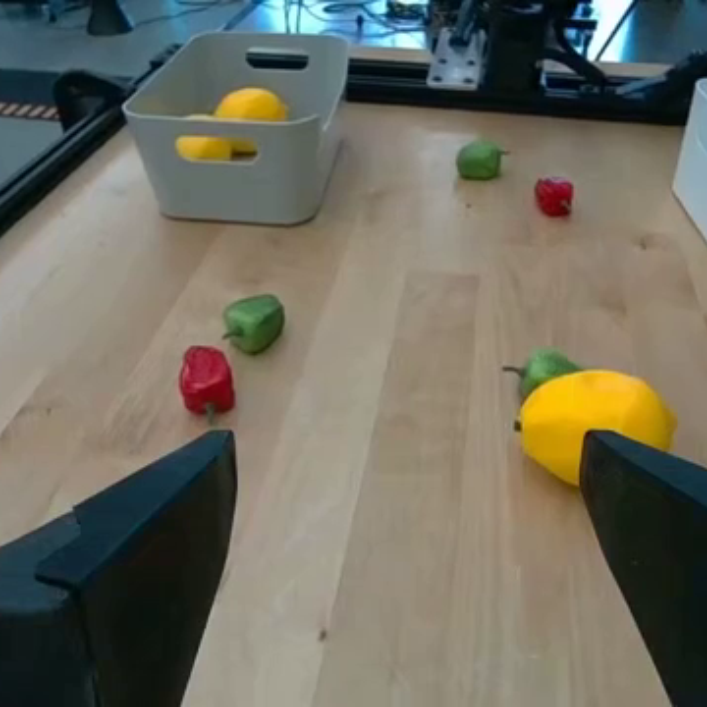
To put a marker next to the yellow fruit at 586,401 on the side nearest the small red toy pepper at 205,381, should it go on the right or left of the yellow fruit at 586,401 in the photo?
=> Left
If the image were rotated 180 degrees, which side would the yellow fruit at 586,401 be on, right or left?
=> Left
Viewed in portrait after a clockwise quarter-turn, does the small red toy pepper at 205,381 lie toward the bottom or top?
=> Top
